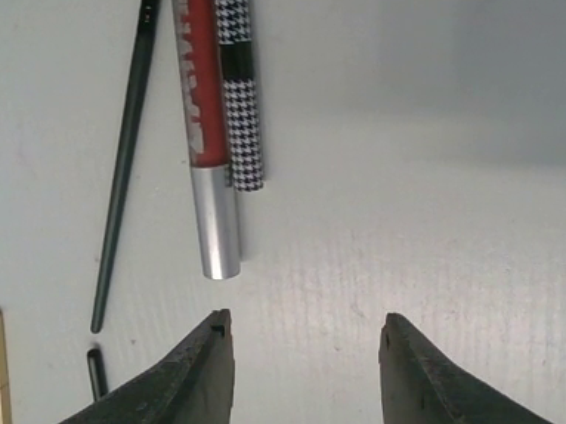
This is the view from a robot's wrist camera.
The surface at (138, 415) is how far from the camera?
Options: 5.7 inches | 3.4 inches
3.4 inches
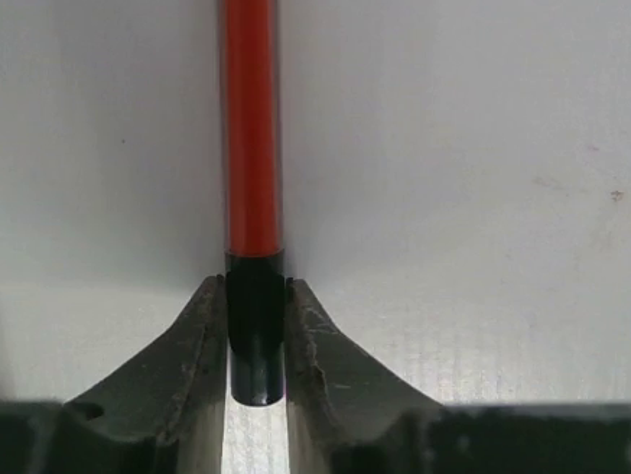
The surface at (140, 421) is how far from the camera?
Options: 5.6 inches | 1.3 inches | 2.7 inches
2.7 inches
